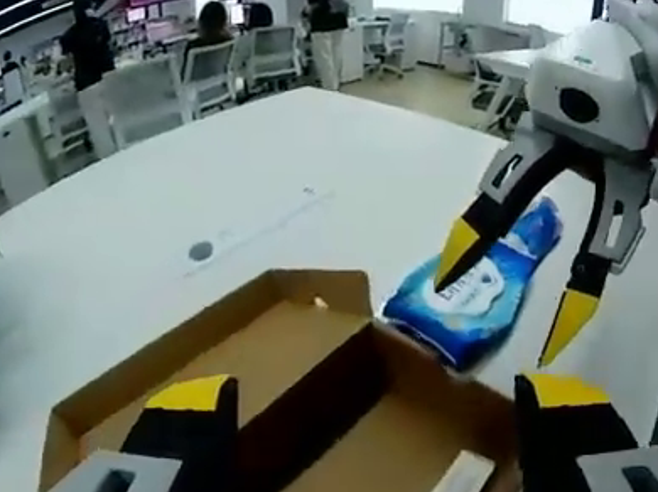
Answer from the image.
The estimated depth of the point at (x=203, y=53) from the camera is 6.8 ft.
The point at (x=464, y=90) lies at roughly 12.2 ft from the camera.
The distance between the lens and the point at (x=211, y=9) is 6.5 ft.
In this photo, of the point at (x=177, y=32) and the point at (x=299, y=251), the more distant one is the point at (x=177, y=32).
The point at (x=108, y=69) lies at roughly 6.5 ft from the camera.
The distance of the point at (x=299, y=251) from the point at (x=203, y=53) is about 7.3 ft.
